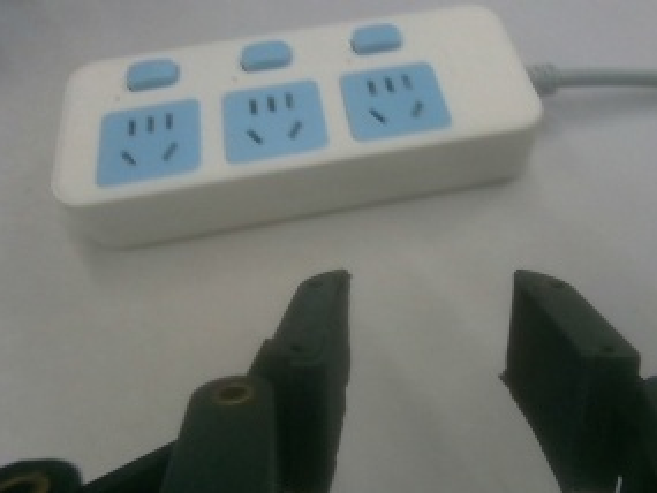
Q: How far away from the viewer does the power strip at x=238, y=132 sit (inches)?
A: About 6.7 in from the camera.
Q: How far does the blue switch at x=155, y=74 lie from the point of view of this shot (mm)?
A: 183 mm.
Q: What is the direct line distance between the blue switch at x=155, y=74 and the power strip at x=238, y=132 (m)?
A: About 0.045 m apart.
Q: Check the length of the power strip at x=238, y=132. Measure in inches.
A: Probably 6.5 in.
